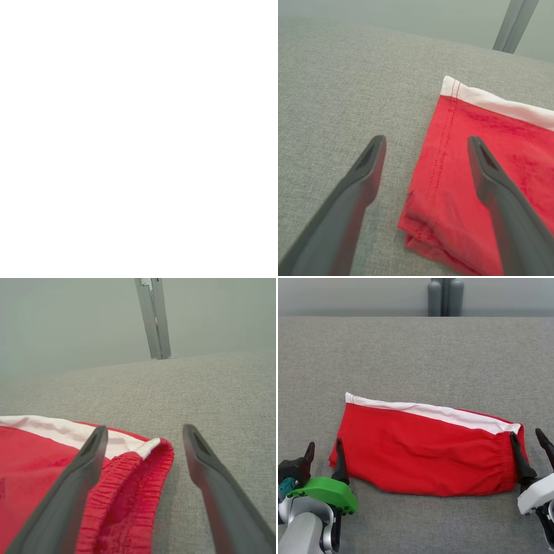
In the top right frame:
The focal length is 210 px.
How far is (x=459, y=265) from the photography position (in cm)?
12.3

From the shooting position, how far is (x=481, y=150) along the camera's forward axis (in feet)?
0.312

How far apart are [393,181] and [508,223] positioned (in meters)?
0.098

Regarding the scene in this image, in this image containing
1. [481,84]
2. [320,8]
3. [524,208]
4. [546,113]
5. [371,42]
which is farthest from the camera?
[320,8]

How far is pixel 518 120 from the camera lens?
20.8 cm

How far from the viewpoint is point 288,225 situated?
131mm

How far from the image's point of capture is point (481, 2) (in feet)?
1.756

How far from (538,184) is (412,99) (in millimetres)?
139

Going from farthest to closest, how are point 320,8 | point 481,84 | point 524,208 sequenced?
point 320,8, point 481,84, point 524,208

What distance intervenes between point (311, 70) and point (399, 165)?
0.159 meters

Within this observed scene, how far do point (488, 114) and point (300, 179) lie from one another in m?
0.178

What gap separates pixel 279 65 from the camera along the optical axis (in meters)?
0.235

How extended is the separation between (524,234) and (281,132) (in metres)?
0.185

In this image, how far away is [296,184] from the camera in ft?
0.482

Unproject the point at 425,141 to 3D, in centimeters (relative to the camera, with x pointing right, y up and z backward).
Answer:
(0.9, -0.3, -17.6)

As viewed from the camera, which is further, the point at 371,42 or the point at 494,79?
the point at 371,42

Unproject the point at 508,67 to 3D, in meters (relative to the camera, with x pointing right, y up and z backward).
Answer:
(0.138, 0.104, -0.296)

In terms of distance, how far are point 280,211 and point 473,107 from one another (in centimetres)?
18.6

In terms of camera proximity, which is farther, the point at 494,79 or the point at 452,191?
the point at 494,79

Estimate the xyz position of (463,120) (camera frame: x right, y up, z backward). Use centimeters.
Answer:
(4.8, 1.8, -20.1)

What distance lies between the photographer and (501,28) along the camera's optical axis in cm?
57.8

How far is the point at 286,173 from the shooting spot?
0.495 feet

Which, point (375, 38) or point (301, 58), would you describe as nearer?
point (301, 58)
